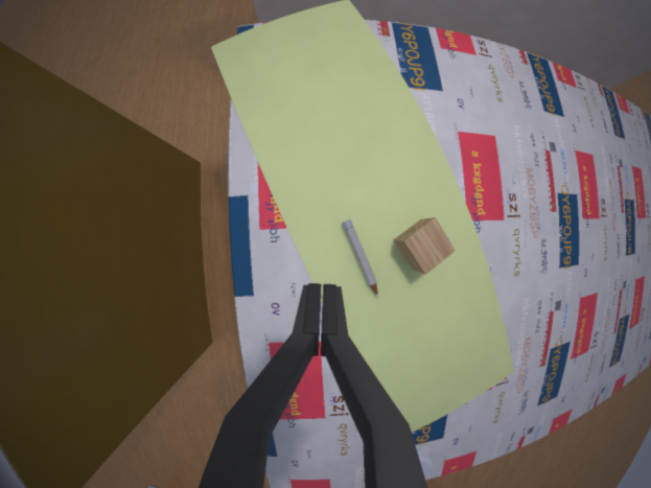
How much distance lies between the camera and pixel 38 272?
0.925ft

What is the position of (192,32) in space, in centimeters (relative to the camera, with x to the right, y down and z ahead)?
(-65.9, -103.9, 99.8)

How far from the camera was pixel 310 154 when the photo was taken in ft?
1.009

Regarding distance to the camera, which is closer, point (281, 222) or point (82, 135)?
point (281, 222)

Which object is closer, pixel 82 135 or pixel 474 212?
pixel 474 212

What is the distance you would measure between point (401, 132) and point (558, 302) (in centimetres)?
35.9

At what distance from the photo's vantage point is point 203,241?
1.044 metres

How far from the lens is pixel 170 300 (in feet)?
2.494

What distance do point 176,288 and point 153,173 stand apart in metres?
0.365

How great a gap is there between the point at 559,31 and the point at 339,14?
23.46 inches

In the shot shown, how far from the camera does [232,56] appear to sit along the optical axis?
0.980 ft

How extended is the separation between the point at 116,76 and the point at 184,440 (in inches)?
75.89

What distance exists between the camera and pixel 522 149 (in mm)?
317

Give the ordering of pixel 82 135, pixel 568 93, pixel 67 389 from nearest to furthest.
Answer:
pixel 67 389
pixel 568 93
pixel 82 135

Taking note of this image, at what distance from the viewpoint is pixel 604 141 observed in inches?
12.71

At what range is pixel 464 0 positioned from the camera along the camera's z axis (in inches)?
14.76

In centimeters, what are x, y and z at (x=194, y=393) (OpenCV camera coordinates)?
(-60.2, 68.8, 106.8)
